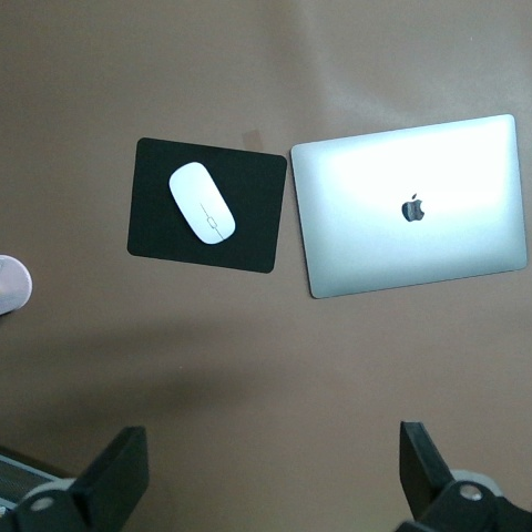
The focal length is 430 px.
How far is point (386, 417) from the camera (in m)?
0.623
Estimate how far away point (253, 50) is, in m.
0.569
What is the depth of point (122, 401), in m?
0.622
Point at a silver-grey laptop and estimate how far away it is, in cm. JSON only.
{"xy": [416, 205], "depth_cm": 58.4}
